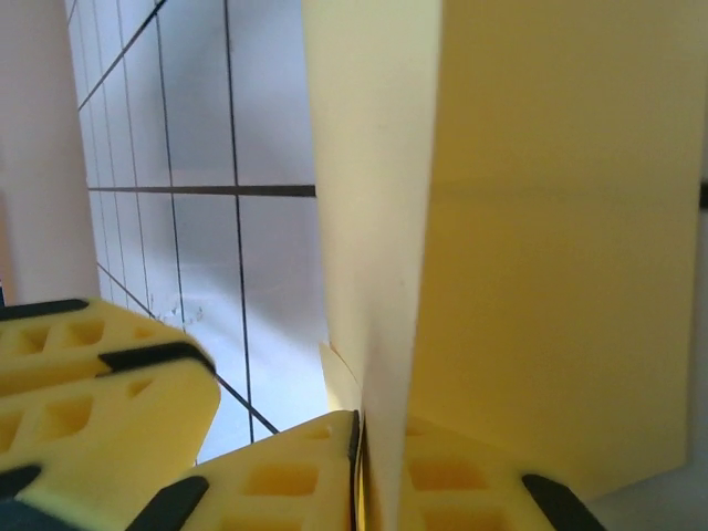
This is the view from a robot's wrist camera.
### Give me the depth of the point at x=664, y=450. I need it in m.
About 0.069 m.

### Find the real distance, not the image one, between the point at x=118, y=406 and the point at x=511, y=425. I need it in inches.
About 3.2 in apart.

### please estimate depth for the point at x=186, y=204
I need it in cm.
Approximately 24.4 cm.

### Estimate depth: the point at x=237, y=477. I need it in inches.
Looks like 2.5 in.

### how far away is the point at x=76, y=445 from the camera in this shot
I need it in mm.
82 mm from the camera.

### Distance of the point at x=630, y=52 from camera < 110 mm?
Yes.

